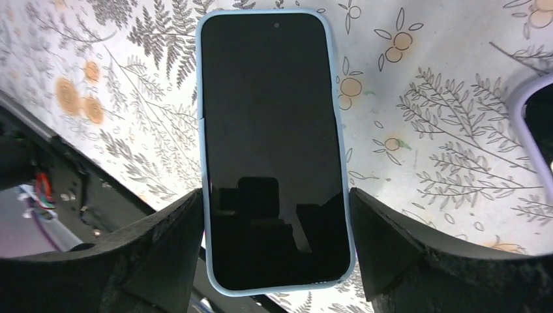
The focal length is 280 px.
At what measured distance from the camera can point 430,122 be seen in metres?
0.160

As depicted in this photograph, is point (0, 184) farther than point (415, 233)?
Yes

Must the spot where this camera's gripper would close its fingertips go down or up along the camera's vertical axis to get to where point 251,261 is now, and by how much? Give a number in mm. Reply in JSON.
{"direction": "down", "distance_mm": 31}

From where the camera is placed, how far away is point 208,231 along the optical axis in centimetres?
13.7

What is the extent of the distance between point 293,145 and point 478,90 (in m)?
0.101

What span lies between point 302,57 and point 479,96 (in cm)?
9.5

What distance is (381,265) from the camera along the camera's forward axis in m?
0.101

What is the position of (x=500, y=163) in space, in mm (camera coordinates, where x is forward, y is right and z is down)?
(151, 120, 2)

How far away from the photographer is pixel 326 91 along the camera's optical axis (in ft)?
0.496

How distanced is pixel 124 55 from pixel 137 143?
0.079 meters

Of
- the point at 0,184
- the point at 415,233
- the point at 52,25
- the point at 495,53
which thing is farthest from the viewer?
the point at 0,184

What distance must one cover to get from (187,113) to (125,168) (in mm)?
112

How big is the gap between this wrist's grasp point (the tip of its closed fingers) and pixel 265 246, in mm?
27

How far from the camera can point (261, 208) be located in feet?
0.459

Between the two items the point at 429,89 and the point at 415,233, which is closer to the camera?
the point at 415,233

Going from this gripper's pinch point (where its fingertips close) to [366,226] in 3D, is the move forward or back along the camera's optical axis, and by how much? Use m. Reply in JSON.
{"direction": "back", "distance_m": 0.032}

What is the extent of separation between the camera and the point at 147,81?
242mm

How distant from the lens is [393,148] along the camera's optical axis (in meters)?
0.172

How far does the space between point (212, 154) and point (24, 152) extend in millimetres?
326

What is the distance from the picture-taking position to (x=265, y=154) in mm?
143

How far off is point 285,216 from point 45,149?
1.121ft

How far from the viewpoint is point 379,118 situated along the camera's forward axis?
0.171 m

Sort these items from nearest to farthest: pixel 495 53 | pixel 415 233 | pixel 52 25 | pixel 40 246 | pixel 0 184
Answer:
pixel 415 233 → pixel 495 53 → pixel 52 25 → pixel 0 184 → pixel 40 246

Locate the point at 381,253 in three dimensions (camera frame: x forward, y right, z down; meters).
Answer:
(0.100, 0.036, 0.033)

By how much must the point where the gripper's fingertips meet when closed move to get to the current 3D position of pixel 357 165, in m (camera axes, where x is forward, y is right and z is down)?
(0.036, 0.052, -0.015)

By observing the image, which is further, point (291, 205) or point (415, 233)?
point (291, 205)

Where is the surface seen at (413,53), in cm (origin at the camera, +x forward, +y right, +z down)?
(15.3, 7.4, -5.8)
